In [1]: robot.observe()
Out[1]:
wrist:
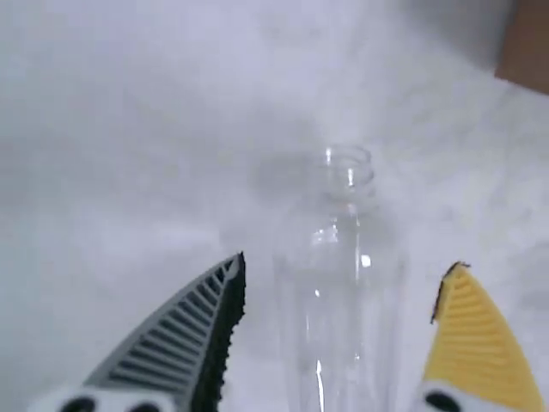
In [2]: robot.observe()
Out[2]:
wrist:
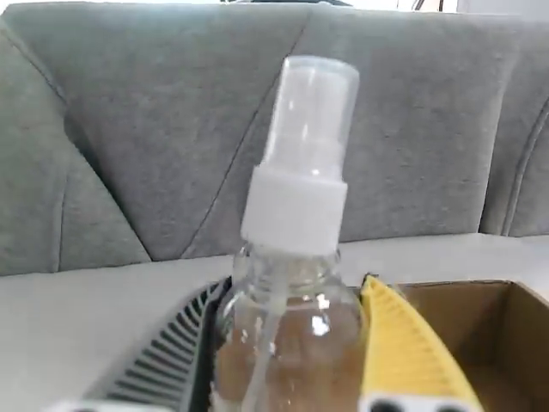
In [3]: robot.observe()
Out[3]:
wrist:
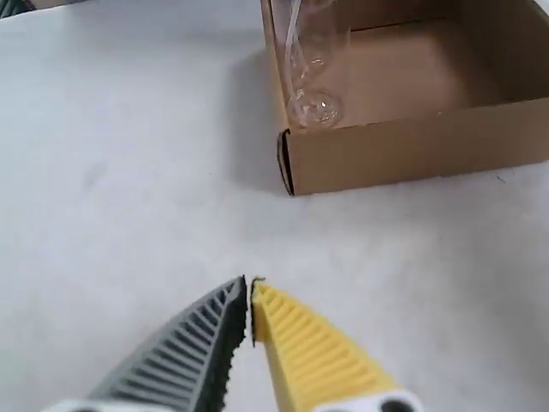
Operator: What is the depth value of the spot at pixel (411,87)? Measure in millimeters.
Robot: 337
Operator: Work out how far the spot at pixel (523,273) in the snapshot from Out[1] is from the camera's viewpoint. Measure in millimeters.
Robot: 162
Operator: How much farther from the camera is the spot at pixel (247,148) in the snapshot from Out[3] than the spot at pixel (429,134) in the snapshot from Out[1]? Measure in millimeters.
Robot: 182
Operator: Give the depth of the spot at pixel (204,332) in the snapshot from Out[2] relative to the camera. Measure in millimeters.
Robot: 98
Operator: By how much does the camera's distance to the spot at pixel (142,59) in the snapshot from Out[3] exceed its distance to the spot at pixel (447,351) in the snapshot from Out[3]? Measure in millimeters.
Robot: 174
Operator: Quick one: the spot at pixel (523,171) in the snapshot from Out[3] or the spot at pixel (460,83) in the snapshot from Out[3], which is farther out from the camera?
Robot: spot at pixel (460,83) in the snapshot from Out[3]
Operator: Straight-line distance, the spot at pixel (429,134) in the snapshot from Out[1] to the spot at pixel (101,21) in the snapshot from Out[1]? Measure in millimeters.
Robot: 107
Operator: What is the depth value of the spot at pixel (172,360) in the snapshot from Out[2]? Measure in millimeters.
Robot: 89
